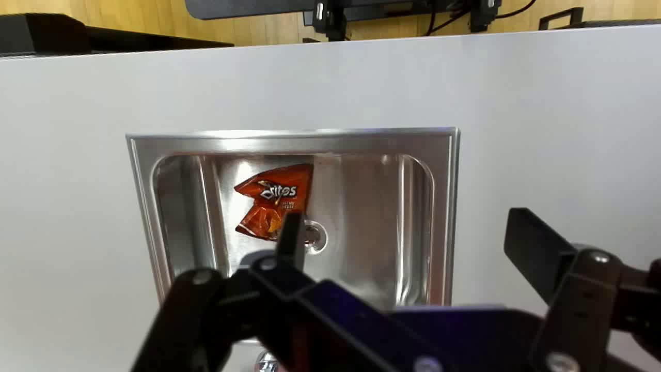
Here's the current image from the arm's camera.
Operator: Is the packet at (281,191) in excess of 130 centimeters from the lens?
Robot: no
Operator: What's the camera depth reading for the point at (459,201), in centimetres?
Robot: 52
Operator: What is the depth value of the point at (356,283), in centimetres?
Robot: 70
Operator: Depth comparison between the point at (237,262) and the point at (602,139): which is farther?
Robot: point at (237,262)
